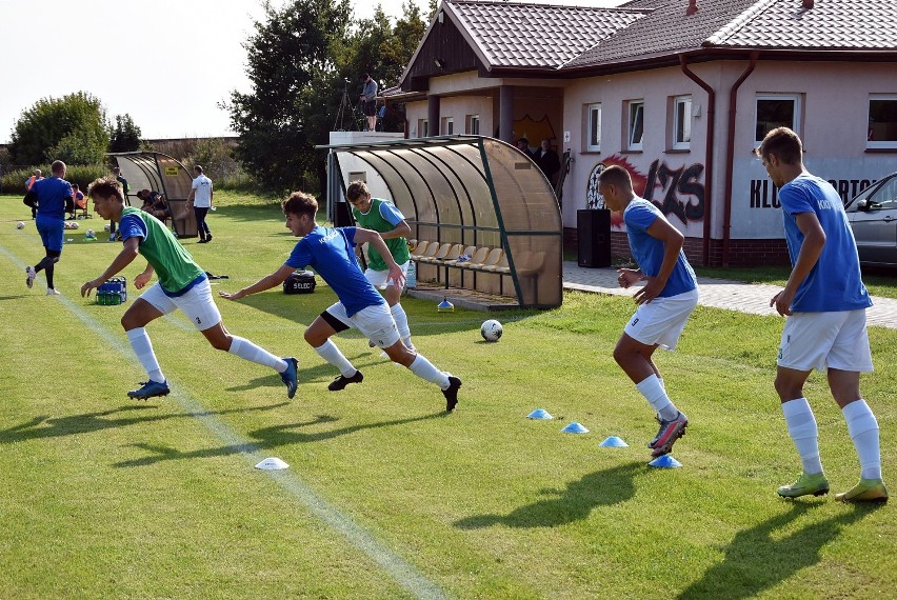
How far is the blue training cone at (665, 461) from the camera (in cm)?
719.9
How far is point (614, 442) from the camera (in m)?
7.818
